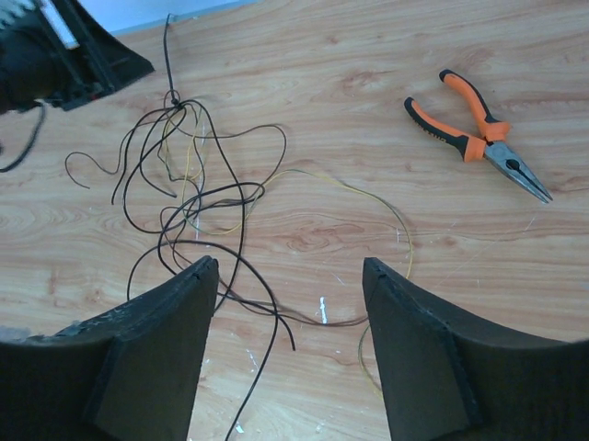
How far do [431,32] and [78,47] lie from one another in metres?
0.362

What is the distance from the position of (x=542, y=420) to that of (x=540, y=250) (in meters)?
0.305

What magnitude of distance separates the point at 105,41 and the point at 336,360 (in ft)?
1.275

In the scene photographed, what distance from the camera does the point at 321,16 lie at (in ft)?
1.481

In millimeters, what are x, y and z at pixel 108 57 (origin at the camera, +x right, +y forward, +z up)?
(-185, 357, 162)

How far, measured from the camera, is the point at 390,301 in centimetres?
10.9

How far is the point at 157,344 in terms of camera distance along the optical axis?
8.6 centimetres

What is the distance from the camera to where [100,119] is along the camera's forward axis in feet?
1.842

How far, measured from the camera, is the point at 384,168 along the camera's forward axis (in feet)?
1.207

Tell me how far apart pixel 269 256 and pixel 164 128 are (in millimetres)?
256

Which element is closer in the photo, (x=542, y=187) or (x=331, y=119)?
(x=542, y=187)

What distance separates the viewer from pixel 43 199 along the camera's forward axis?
1.848 feet

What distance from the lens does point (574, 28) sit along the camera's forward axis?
1.097ft

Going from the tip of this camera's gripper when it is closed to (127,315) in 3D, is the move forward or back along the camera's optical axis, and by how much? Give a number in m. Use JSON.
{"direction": "back", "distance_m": 0.064}

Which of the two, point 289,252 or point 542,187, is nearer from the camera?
point 542,187

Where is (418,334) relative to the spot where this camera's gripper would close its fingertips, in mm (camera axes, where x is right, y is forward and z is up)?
(37, -63, -9)

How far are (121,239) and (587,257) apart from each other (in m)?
0.506

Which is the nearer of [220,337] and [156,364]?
[156,364]

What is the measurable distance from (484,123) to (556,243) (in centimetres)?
11.9

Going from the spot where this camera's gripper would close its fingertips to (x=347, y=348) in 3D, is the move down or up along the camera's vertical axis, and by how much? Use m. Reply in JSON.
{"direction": "down", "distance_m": 0.103}

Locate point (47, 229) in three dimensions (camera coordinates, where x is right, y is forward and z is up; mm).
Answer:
(-373, 541, -17)

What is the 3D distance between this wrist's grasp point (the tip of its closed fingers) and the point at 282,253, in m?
0.237

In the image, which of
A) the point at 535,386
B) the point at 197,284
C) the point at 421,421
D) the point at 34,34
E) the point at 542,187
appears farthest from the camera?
the point at 34,34

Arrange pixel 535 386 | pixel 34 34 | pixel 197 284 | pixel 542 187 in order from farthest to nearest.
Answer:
pixel 34 34, pixel 542 187, pixel 197 284, pixel 535 386

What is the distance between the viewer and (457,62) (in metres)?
0.368

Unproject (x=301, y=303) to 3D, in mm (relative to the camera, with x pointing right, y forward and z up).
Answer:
(10, 363, -87)

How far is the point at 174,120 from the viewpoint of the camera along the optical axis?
1.641 ft
